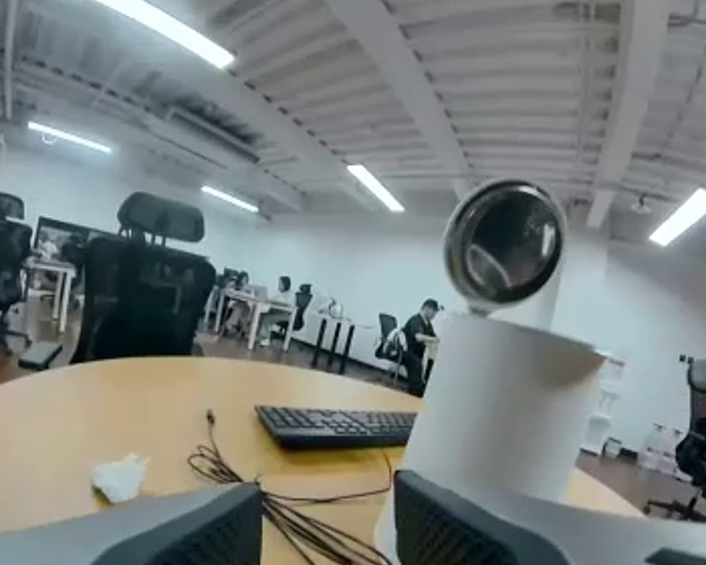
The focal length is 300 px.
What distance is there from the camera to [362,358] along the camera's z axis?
15.311 ft

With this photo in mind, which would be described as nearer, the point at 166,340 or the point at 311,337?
the point at 166,340

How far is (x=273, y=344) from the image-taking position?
472.2 centimetres

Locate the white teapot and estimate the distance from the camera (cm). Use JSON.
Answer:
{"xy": [497, 404], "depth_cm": 16.8}

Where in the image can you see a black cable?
[287, 505]

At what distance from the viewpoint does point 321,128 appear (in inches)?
133.86

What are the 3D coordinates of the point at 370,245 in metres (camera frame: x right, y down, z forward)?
(0.271, -0.591, 4.850)

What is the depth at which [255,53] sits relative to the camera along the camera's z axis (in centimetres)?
230.3

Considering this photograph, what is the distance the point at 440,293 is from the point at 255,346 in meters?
2.770

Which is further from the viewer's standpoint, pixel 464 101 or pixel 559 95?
pixel 464 101

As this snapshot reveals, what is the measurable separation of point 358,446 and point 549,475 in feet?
0.985

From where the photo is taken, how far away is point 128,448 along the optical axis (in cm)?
24.3

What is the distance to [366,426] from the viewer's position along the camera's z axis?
1.411 ft

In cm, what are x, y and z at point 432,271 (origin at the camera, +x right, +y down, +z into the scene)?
(114.2, -17.3, 438.4)

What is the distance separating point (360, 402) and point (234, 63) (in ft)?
10.127

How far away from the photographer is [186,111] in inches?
119.23

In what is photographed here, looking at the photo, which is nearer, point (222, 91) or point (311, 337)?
point (222, 91)

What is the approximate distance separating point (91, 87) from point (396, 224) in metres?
4.342

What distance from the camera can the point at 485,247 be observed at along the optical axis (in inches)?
10.58
